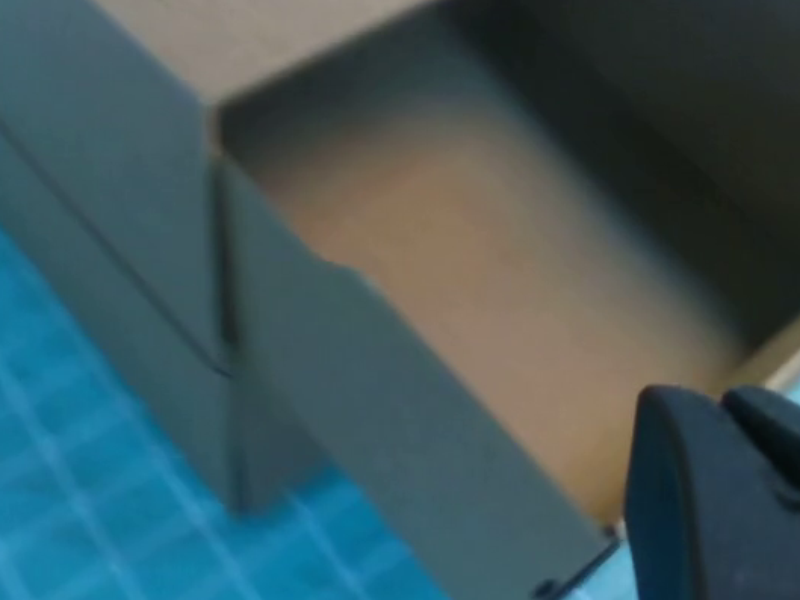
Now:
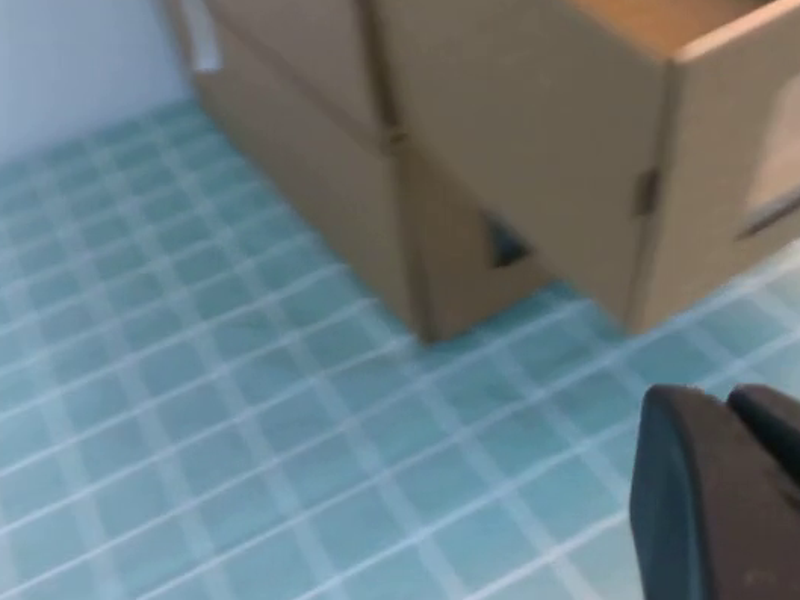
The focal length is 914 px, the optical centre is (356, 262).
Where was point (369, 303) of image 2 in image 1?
[173, 459]
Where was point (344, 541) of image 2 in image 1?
out of view
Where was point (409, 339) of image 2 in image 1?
[217, 507]
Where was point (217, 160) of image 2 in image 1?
out of view
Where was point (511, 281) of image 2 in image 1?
[329, 442]
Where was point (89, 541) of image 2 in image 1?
out of view
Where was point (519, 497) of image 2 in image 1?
out of view
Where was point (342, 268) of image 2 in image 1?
[138, 407]
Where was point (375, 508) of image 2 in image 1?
out of view
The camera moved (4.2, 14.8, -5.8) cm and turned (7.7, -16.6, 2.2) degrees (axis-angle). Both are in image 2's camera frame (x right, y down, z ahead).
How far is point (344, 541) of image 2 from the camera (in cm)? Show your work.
Same point in image 1: out of view, so can't triangulate
Depth: about 43.1 cm
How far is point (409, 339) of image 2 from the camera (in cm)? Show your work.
Same point in image 1: (217, 507)
Lens distortion: small
With the camera's turn undone = (217, 507) rotated by (-7.7, 16.6, -2.2) degrees = (496, 645)
Disparity in y = 645 - 339 = 306 px
Pixels from centre = 645 - 262 = 383 px
Depth = (focal length * move down - pixels from centre * move ahead) / disparity = (914 * 14.8 - 383 * (-5.8)) / 306 = (13527.2 - (-2221.4)) / 306 = 15748.6 / 306 = 51.5 cm
